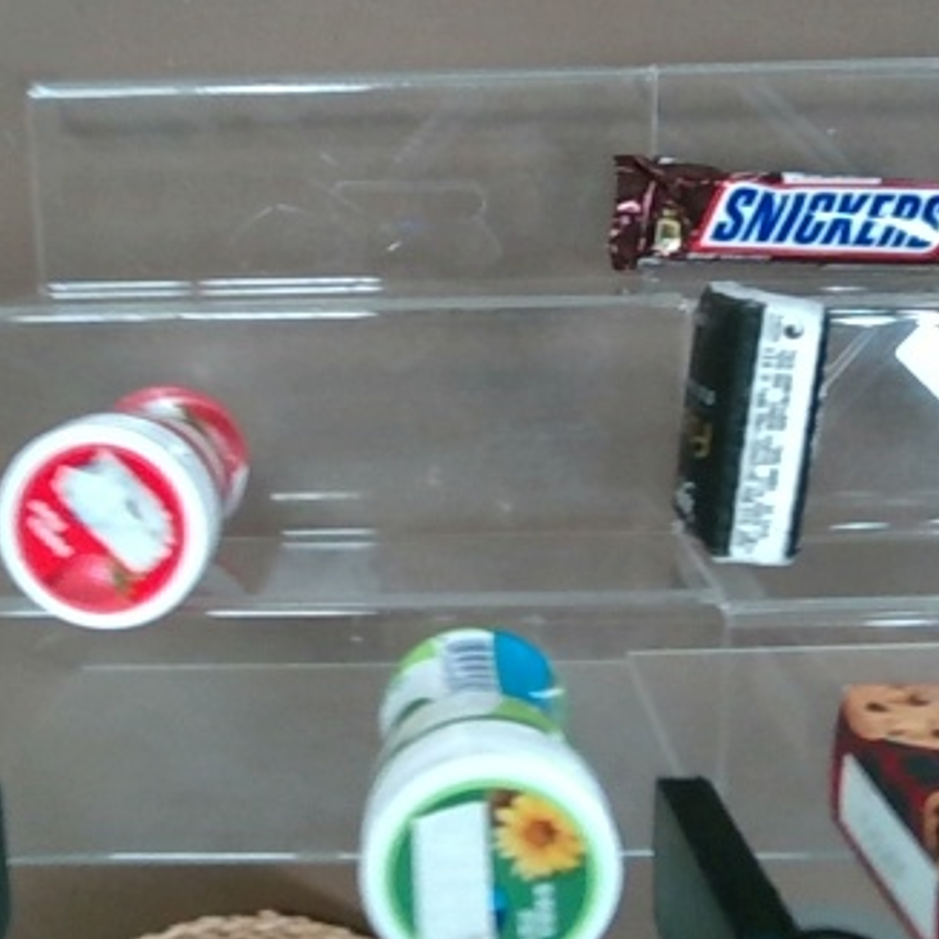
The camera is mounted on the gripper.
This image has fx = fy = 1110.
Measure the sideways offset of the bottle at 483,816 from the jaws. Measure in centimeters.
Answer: 2.6 cm right
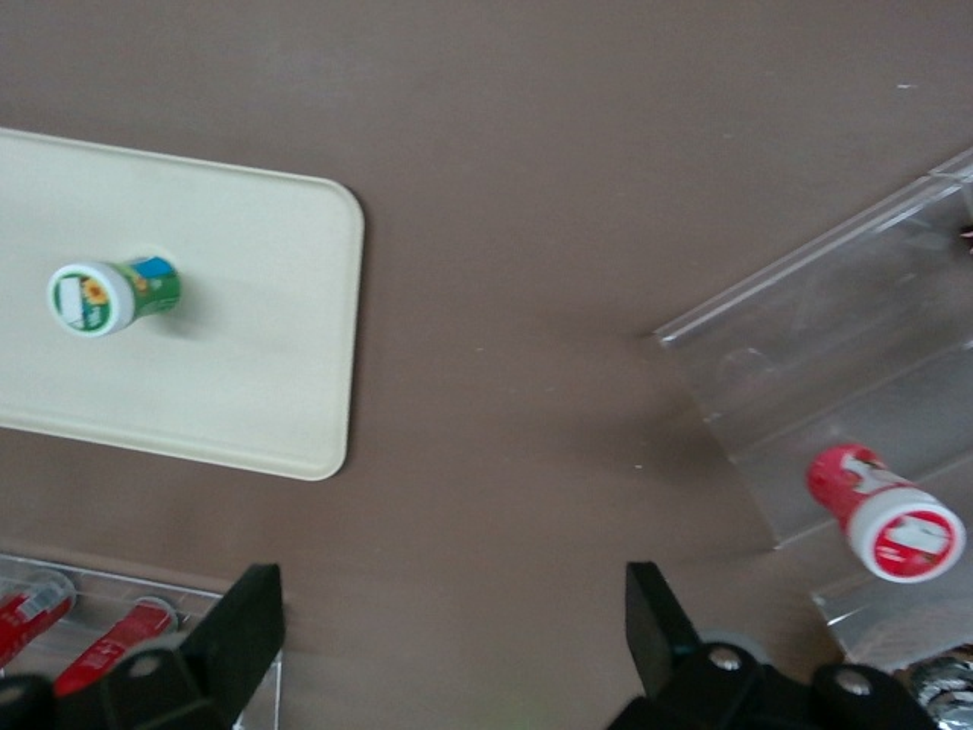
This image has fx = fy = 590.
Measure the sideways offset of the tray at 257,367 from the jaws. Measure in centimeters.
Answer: 20.1 cm left
